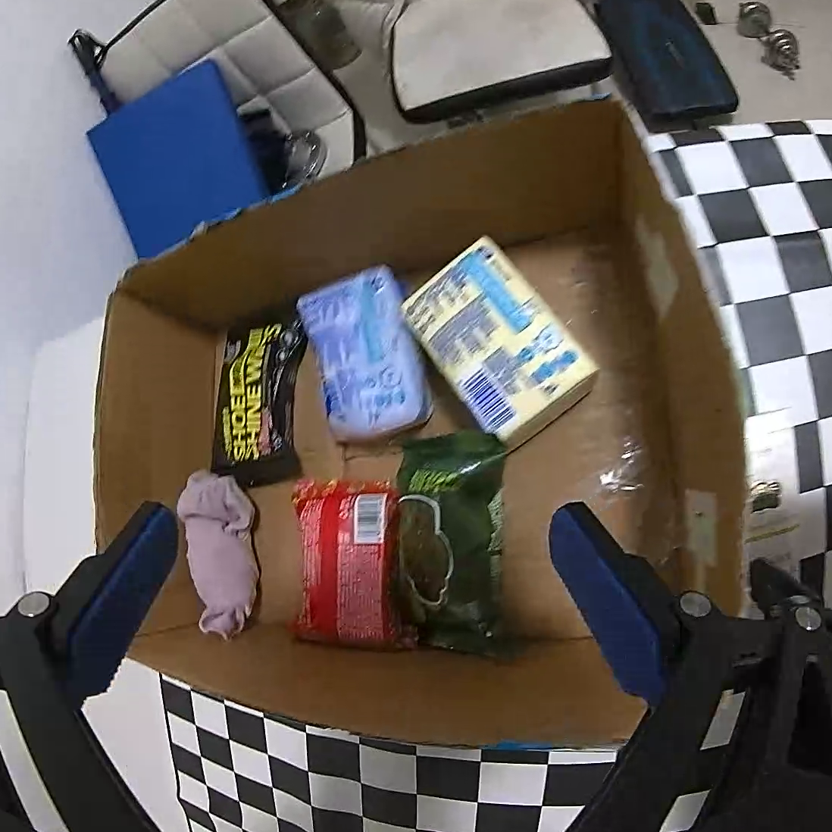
Prompt: Thinking about the dark green packet seen at (x=451, y=538), would the black-and-yellow shoe shine wipes pouch need to go farther away from the camera or closer to the camera to end up in the same spot? Answer in JSON.
Response: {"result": "closer"}

Prompt: Toward the yellow pack seen at (x=498, y=337): must the red packet seen at (x=349, y=569) shift left or right in the frame? Answer in JSON.
Response: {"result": "right"}

Prompt: The cardboard box seen at (x=683, y=341) is the target. Which way does the pale blue pack seen at (x=364, y=364) have to move in the image to reach it, right or left? Answer in JSON.
Response: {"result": "right"}

